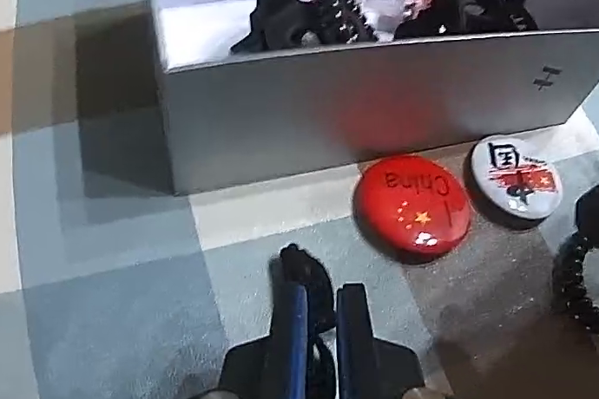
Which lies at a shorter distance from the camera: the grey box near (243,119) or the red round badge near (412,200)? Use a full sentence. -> Between the grey box near (243,119) and the red round badge near (412,200), the lens is nearest to the grey box.
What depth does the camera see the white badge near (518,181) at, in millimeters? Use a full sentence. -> The range from the camera to the white badge near (518,181) is 201 mm.
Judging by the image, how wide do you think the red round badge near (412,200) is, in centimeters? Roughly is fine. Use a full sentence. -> Edge to edge, the red round badge near (412,200) spans 4 cm.
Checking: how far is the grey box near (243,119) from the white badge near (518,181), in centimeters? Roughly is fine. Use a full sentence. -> The estimated distance from the white badge near (518,181) to the grey box near (243,119) is 11 cm.
